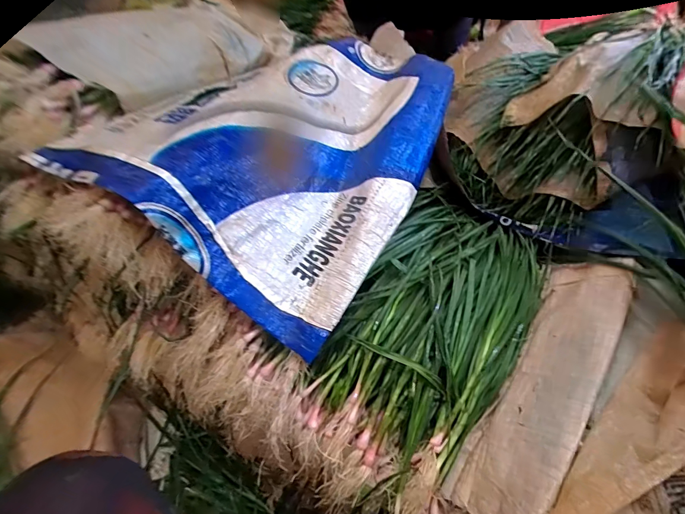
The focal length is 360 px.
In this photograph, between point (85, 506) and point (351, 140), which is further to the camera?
point (351, 140)

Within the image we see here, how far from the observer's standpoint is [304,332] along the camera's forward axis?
48.0 cm

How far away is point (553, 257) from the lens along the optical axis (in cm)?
58.6

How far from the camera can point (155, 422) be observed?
0.69m

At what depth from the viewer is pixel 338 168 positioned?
0.60 m

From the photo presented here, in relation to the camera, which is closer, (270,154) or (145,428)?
(270,154)

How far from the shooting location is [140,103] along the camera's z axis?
22.50 inches

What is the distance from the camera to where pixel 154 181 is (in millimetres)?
426

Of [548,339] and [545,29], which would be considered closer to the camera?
[548,339]

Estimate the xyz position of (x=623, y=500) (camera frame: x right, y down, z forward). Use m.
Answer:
(0.248, 0.215, 0.318)

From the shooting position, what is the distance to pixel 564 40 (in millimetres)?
1276

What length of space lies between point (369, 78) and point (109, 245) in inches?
20.62

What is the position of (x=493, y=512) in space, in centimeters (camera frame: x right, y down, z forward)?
(16.2, 27.4, 38.6)

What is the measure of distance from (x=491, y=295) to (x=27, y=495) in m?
0.53

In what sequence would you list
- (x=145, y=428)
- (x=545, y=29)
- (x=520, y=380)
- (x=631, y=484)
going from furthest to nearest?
(x=545, y=29) → (x=145, y=428) → (x=520, y=380) → (x=631, y=484)

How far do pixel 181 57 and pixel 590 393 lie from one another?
0.80 m

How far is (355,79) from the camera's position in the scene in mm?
679

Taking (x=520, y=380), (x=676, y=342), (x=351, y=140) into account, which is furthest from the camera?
(x=351, y=140)

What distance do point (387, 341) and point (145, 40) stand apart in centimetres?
62.7

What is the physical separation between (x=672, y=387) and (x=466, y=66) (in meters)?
0.73

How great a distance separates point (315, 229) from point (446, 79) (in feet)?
1.15

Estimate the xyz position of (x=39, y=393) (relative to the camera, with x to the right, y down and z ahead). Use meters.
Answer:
(-0.647, 0.291, 0.770)

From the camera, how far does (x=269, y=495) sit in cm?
56.9
